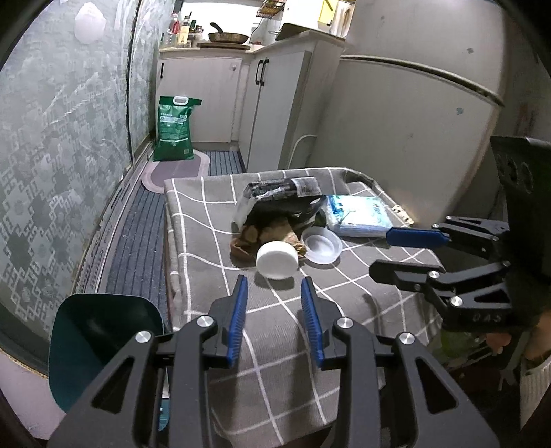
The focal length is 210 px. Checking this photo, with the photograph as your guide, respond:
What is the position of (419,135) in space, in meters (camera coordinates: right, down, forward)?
(0.210, -0.133, 0.230)

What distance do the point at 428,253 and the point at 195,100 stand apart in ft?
4.560

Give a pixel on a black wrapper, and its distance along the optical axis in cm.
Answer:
(278,189), 16.4 cm

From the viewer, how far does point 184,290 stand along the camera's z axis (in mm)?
111

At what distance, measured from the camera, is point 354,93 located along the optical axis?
352mm

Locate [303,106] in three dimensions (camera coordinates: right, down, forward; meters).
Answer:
(0.081, -0.326, 0.496)

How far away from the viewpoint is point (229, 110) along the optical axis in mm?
1214

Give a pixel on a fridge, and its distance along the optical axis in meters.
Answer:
[413, 120], 0.233 meters

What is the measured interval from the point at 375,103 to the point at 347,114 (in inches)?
3.58

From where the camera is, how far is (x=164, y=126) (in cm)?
105.1

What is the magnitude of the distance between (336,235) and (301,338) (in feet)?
0.390

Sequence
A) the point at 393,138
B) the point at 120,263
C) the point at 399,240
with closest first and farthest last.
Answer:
the point at 399,240, the point at 393,138, the point at 120,263

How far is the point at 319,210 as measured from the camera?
0.201 meters

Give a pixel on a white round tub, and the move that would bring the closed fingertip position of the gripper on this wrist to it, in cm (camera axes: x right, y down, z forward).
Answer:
[276,264], offset (0.3, -0.9, 2.0)

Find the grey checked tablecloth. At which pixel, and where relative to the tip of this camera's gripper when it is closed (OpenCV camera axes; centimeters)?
(275,379), offset (0.2, 5.2, -3.1)

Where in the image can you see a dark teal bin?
[103, 345]

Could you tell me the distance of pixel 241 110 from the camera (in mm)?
1237

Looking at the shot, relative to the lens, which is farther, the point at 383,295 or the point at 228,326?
the point at 383,295

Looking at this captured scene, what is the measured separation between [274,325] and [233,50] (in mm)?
1425

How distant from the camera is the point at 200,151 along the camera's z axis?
4.439 feet

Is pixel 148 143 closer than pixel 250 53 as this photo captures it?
No

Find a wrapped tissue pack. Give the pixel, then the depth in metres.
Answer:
[358,215], 0.220 metres

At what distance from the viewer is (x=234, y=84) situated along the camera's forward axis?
1.090 meters
